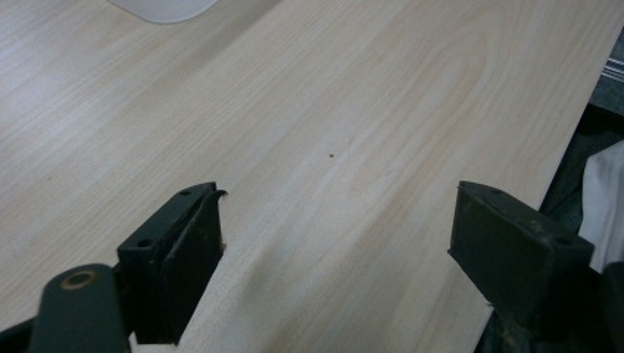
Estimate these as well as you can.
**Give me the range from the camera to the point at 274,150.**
150 millimeters

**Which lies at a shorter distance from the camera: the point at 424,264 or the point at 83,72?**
The point at 424,264

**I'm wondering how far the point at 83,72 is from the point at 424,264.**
207 millimeters

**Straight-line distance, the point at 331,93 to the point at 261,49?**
53 millimeters

